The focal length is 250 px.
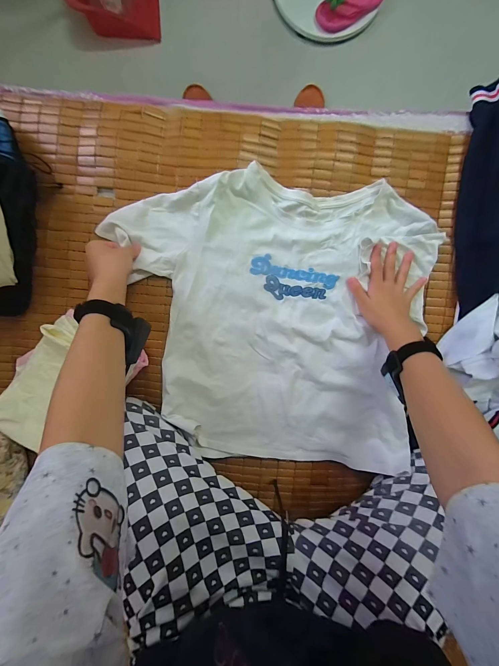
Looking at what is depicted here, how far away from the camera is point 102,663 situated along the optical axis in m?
0.157

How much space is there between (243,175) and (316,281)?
0.220 metres

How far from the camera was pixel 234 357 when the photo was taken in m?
0.468

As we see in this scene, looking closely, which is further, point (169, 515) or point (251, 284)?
point (251, 284)

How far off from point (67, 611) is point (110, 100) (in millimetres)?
648

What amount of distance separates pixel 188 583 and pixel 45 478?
0.877 feet

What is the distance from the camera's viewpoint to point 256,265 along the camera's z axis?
1.477ft

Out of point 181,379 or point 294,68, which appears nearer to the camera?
point 181,379

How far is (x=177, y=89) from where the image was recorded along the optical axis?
1.028 meters

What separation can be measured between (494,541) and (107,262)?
490mm

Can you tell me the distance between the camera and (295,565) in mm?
367

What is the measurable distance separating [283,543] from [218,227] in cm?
51.0

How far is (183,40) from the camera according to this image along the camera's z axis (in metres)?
0.926

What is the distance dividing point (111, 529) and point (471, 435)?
350 mm

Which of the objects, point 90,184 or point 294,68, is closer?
point 90,184

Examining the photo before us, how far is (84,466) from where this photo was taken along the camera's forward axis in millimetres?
208

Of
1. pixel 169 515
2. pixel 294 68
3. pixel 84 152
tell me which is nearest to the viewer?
pixel 169 515

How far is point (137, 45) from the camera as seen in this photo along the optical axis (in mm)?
922

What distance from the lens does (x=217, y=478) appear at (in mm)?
412

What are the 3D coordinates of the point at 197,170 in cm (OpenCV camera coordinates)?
(-9.3, -28.8, 44.5)

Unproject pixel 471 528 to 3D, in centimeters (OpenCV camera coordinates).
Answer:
(18.6, 16.4, 21.0)

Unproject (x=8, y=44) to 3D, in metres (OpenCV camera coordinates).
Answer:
(-0.858, -1.024, 0.889)

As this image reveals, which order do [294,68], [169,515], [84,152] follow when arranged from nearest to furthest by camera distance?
1. [169,515]
2. [84,152]
3. [294,68]
